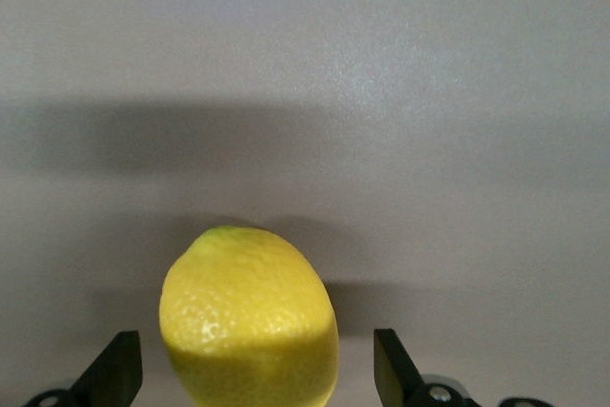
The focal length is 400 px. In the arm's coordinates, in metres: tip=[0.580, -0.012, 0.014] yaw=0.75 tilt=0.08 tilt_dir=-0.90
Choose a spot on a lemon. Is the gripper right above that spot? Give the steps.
Lemon: at (249, 329)
Going straight down, the gripper lands at: (258, 335)
Gap right in the picture: about 0.000 m
Gap up in the picture: about 0.023 m
Picture right, in the arm's axes = (cos(yaw), sin(yaw)) = (cos(0.75), sin(0.75)) = (0.732, 0.682)
Picture up, in the arm's axes = (-sin(yaw), cos(yaw)) = (-0.682, 0.732)
Move = gap right * picture right + gap up * picture up = 0.000 * (0.732, 0.682) + 0.023 * (-0.682, 0.732) = (-0.016, 0.017) m
Target = tip + move = (0.580, -0.012) + (-0.016, 0.017) = (0.564, 0.005) m
Length of the move = sqrt((-0.016)^2 + 0.017^2) = 0.023 m
Lined up (within 0.02 m)? 0.023 >= 0.02, so no
